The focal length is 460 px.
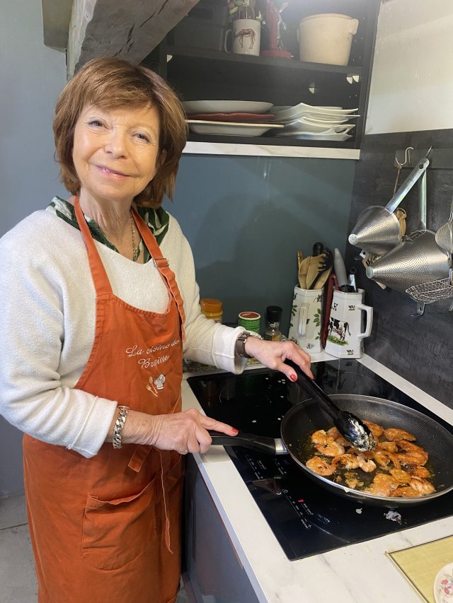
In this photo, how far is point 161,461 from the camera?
1.06m

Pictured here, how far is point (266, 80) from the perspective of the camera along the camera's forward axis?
1.44 m

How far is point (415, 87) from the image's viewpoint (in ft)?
4.09

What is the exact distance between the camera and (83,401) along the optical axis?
83cm

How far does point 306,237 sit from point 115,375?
90 cm

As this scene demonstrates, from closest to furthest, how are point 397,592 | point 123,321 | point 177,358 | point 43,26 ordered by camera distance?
point 397,592, point 123,321, point 177,358, point 43,26

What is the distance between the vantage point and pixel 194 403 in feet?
3.92

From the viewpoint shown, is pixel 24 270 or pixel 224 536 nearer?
pixel 24 270

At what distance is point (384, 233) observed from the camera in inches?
48.0

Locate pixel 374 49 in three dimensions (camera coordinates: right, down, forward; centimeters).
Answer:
(45, -76, 139)

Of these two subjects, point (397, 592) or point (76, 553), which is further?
point (76, 553)

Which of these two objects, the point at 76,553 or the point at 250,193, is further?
the point at 250,193

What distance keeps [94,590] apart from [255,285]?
3.15 feet

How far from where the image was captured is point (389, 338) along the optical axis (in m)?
1.40

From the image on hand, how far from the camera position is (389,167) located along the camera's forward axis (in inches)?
53.5

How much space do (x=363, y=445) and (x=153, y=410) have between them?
0.47 m

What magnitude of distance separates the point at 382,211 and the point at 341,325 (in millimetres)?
386

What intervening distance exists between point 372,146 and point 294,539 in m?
1.14

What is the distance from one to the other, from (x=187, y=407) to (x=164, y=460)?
0.50 feet

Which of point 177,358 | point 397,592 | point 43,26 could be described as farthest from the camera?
point 43,26

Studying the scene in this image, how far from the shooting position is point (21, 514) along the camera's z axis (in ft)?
5.93

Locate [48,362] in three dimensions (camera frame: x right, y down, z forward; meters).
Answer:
(-0.31, 0.11, 0.81)

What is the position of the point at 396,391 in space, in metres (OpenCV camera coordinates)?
(0.47, 0.25, 1.28)
